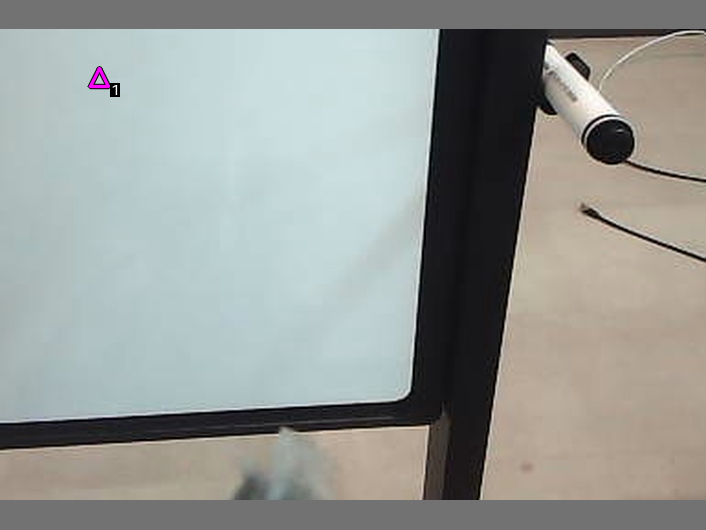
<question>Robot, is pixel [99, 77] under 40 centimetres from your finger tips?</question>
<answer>yes</answer>
